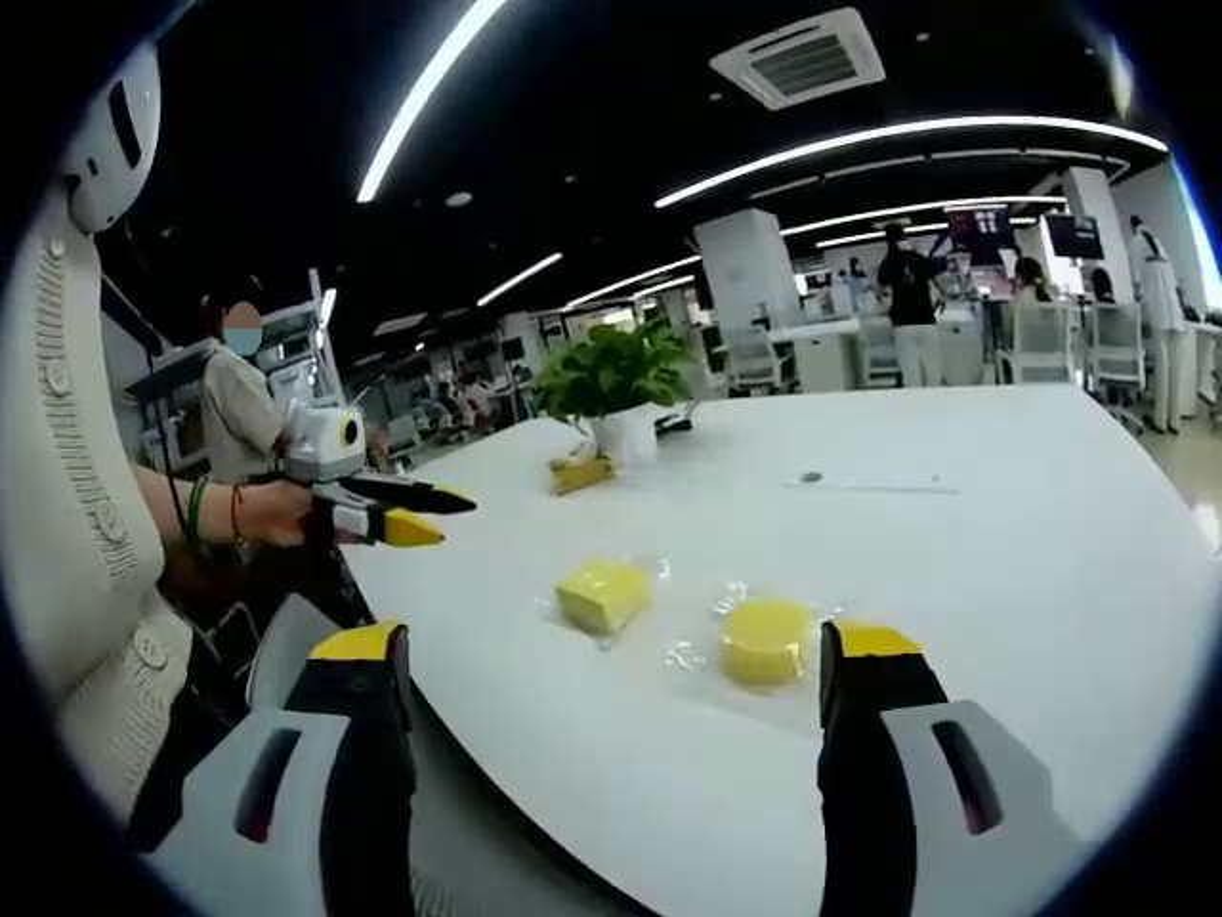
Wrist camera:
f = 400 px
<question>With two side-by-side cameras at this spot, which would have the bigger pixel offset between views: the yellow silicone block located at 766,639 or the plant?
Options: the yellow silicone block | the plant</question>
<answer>the yellow silicone block</answer>
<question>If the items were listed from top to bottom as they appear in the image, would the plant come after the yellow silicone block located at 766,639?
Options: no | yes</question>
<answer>no</answer>
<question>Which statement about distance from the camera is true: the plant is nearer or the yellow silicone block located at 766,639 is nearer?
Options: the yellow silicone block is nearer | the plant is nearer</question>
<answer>the yellow silicone block is nearer</answer>
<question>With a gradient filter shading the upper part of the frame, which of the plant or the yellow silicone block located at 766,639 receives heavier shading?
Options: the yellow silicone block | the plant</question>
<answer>the plant</answer>
